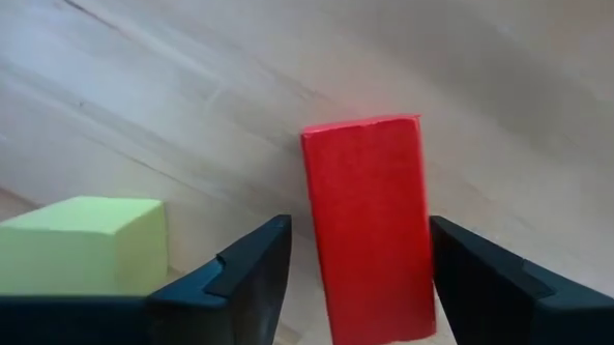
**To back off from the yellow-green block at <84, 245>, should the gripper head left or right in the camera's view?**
right

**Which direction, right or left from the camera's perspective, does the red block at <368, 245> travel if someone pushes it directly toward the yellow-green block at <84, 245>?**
left

